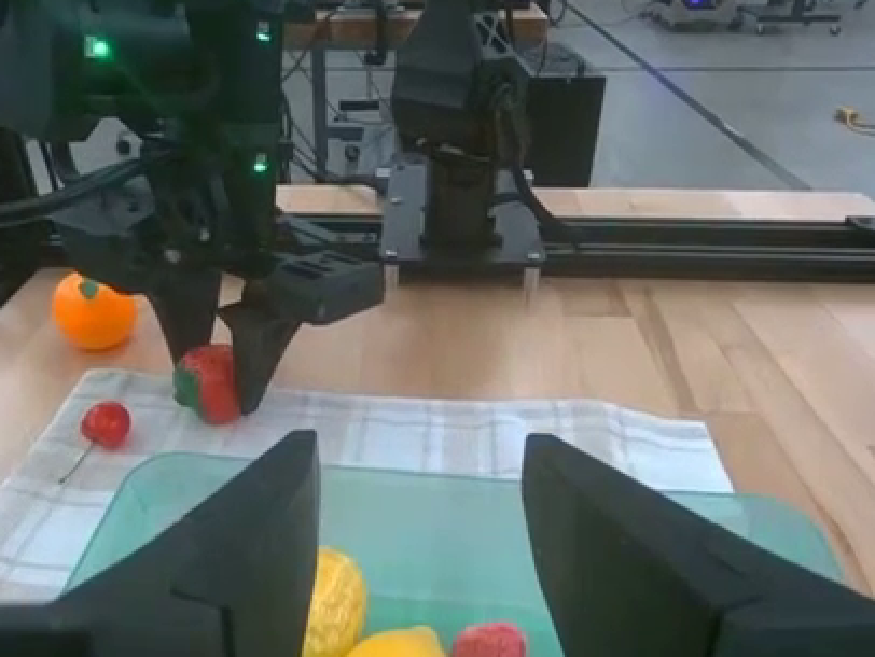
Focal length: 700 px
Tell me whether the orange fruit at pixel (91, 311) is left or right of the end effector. Left.
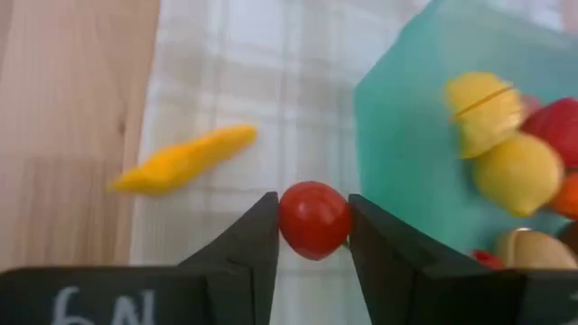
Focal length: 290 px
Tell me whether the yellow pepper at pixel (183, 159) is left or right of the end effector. Left.
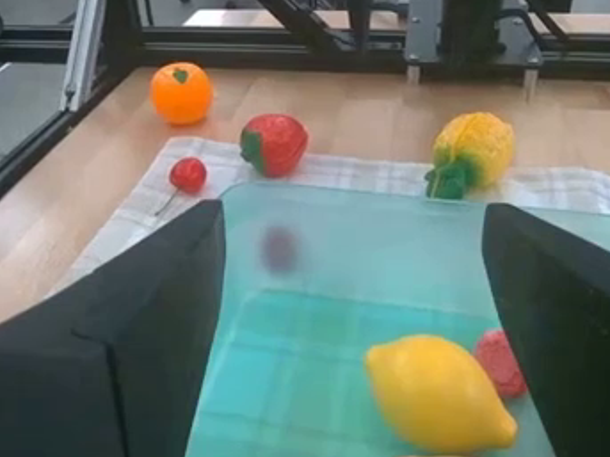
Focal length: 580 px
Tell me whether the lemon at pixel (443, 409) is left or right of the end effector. Right.
